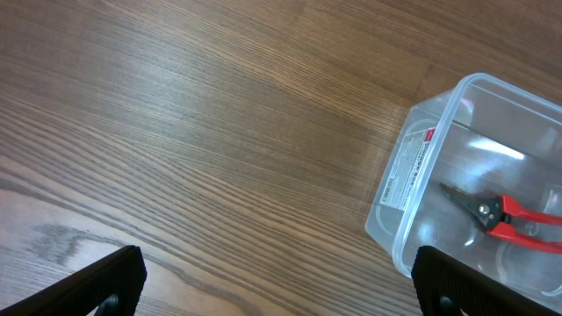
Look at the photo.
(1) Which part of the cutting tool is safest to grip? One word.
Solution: Handles
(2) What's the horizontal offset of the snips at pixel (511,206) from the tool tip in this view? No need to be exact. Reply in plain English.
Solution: 26 centimetres right or so.
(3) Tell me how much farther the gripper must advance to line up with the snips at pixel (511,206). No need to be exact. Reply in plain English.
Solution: 20 centimetres ahead.
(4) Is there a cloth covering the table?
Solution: No, the tabletop is bare.
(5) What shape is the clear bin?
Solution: Rectangular with rounded corners
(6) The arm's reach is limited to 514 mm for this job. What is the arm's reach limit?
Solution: 514 mm
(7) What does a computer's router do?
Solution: A router passes data between networks, such as a home network and the internet.
